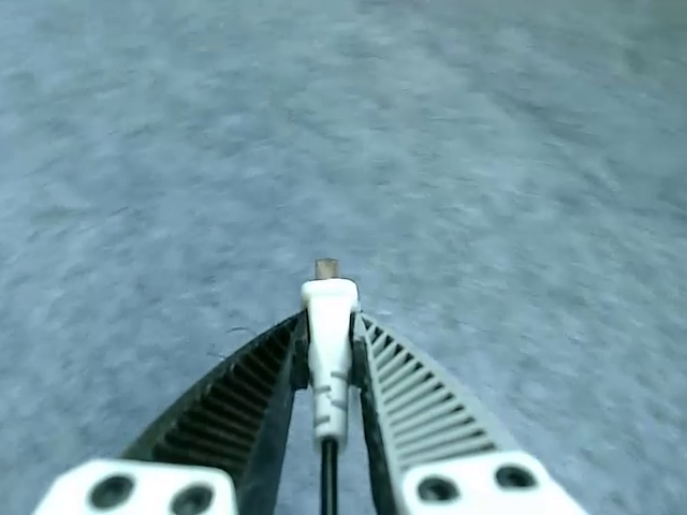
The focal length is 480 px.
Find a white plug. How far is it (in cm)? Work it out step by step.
Position in the image: (330, 299)
Edge pixels: (330, 278), (330, 437)
Size in the image = 437 - 278 = 159 px
True size ≈ 4.2 cm
Distance from the camera = focal length × true size / size in the image = 480 × 4.2 / 159 = 12.7 cm
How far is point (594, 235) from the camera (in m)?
0.187
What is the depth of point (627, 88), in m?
0.208
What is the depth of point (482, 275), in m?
0.183
